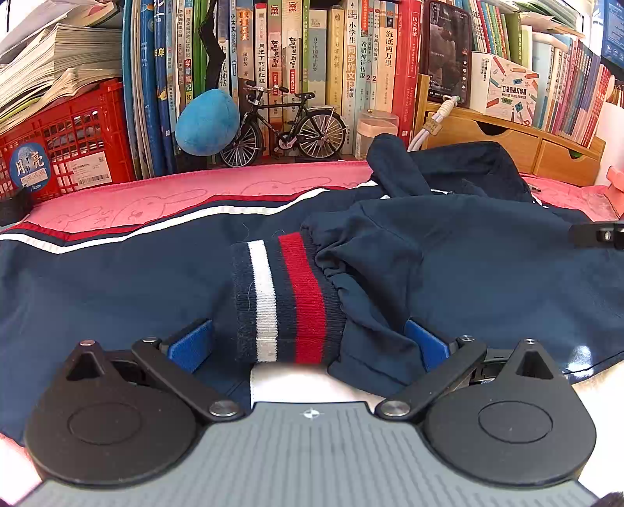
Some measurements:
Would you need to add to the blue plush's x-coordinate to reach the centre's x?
Yes
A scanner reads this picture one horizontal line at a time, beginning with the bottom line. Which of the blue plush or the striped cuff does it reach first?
The striped cuff
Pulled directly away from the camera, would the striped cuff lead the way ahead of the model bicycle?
No
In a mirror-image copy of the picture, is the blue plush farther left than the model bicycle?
No
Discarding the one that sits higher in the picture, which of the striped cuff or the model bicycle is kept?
The striped cuff
